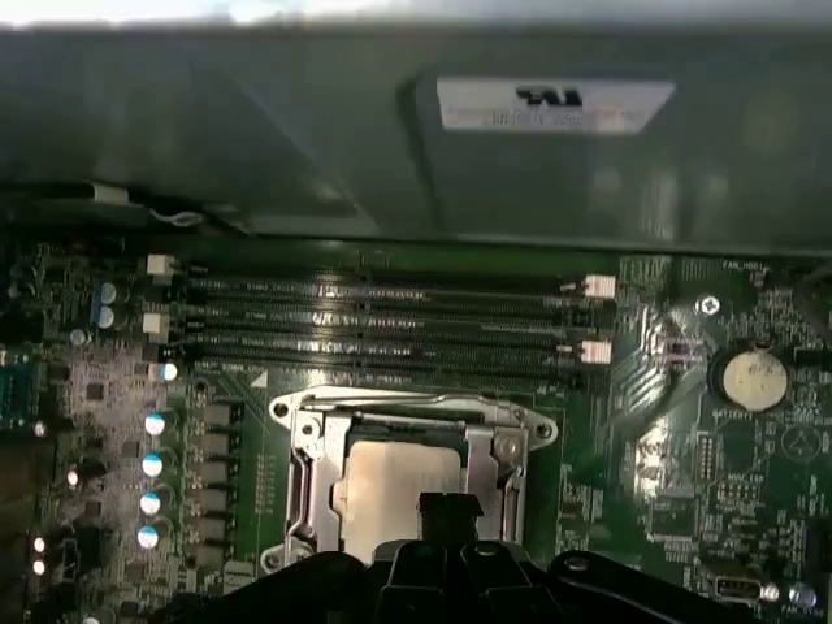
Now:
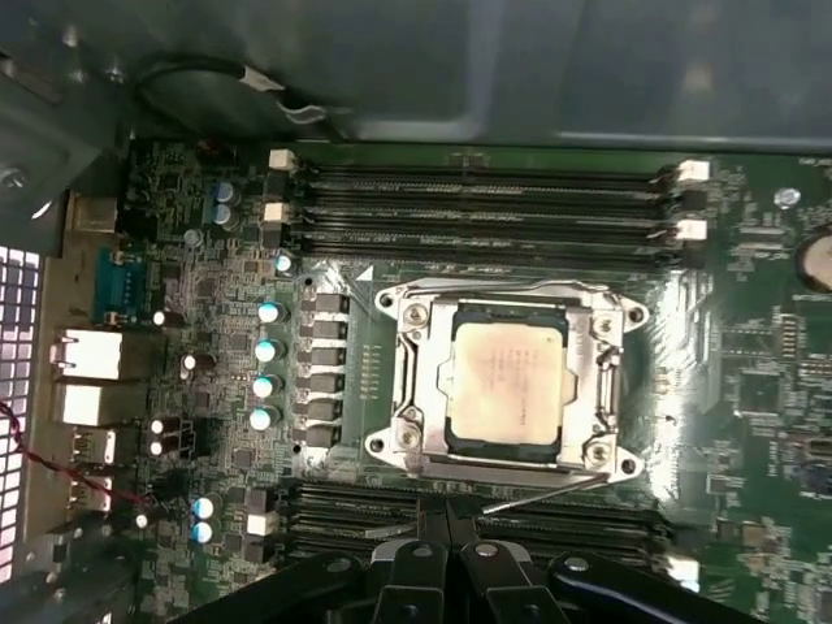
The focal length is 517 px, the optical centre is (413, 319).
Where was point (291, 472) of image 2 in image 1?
[186, 587]
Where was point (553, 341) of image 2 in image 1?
[451, 461]
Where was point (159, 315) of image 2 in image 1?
[40, 426]
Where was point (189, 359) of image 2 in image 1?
[71, 474]
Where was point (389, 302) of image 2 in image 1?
[283, 411]
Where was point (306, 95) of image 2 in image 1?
[182, 199]
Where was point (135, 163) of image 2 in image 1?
[20, 253]
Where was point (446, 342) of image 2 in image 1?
[339, 460]
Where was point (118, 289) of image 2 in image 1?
[2, 392]
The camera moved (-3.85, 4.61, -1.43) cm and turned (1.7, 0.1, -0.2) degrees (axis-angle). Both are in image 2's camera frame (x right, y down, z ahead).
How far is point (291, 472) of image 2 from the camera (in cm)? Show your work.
In image 1: (186, 587)
Lens distortion: small
Without the rotation = (186, 587) rotated by (-1.7, -0.1, 0.2) degrees = (180, 606)
Disparity in y = 606 - 472 = 134 px
Pixels from centre = 606 - 319 = 287 px
Depth = (focal length × move down - pixels from centre × move ahead) / disparity = (517 × 4.61 - 287 × (-1.43)) / 134 = (2383.37 - (-410.41)) / 134 = 2793.78 / 134 = 20.8 cm
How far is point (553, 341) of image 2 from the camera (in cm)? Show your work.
In image 1: (451, 461)
Lens distortion: small
Without the rotation = (451, 461) rotated by (-1.7, -0.1, 0.2) degrees = (450, 478)
Disparity in y = 478 - 341 = 137 px
Pixels from centre = 478 - 319 = 159 px
Depth = (focal length × move down - pixels from centre × move ahead) / disparity = (517 × 4.61 - 159 × (-1.43)) / 137 = (2383.37 - (-227.37)) / 137 = 2610.74 / 137 = 19.1 cm
